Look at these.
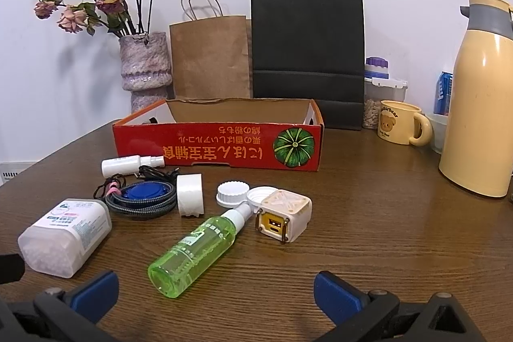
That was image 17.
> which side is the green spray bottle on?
left
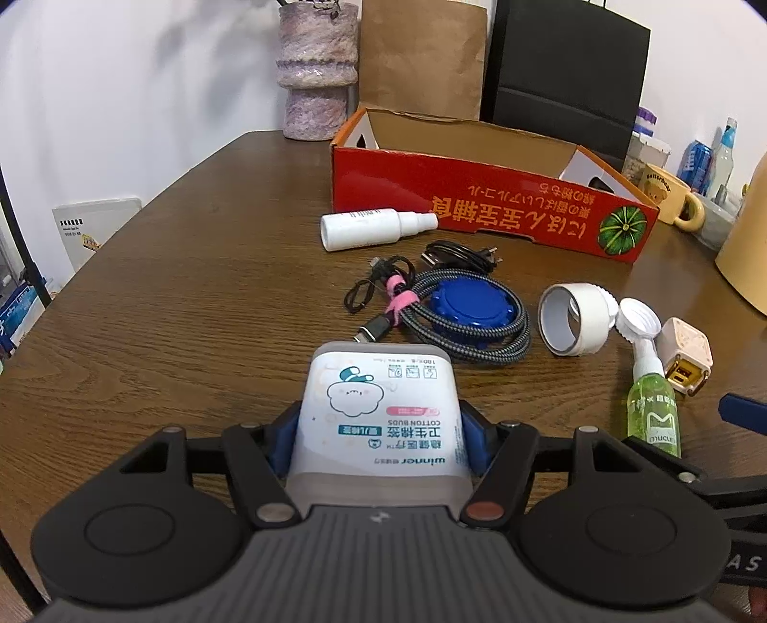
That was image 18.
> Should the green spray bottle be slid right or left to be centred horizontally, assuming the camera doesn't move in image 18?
left
